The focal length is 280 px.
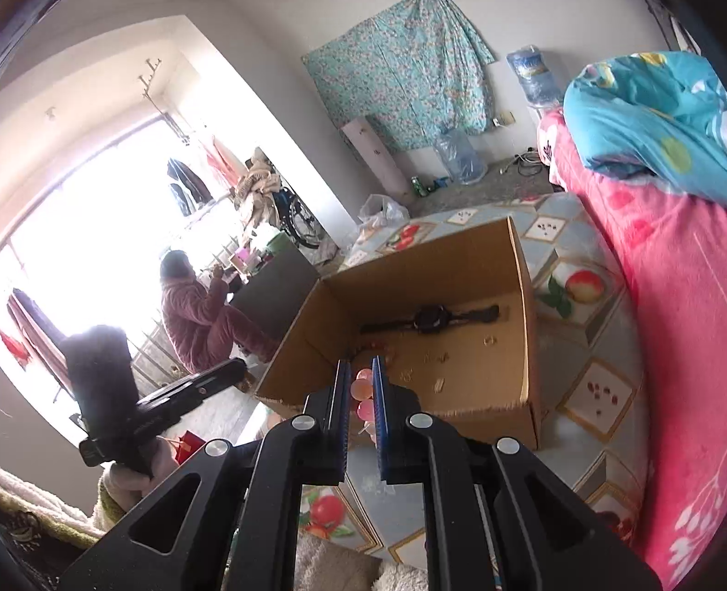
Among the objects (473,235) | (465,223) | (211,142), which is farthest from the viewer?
(211,142)

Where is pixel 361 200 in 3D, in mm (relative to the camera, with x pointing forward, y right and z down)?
(2084, -14, -726)

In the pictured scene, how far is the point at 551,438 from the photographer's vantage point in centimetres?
17.9

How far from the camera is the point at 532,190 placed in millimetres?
1313

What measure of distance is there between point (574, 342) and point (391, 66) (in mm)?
2131

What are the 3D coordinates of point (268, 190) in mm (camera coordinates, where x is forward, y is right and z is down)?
(2063, -754, -842)

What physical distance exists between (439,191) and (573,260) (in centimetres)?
189.4

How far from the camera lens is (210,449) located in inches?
2.51

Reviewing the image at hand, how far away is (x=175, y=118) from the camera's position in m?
2.094

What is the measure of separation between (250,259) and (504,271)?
65.21 inches

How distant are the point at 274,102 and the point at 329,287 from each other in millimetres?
1827

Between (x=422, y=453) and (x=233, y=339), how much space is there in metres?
1.563

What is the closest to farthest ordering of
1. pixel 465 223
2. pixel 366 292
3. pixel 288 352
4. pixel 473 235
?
pixel 473 235
pixel 288 352
pixel 366 292
pixel 465 223

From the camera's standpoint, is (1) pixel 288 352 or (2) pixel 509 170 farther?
(2) pixel 509 170

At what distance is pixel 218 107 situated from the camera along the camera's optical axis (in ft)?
5.558

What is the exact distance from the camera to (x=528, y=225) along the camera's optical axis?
0.396 m

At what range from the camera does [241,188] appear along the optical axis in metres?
2.089

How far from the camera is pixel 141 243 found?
75.69 inches

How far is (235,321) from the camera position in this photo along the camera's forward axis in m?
1.408

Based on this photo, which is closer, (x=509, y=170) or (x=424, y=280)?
(x=424, y=280)

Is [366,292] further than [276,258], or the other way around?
[276,258]

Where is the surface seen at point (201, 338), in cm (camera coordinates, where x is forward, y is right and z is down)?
(135.0, -88.2, 22.9)

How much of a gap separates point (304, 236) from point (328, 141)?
83.6 cm
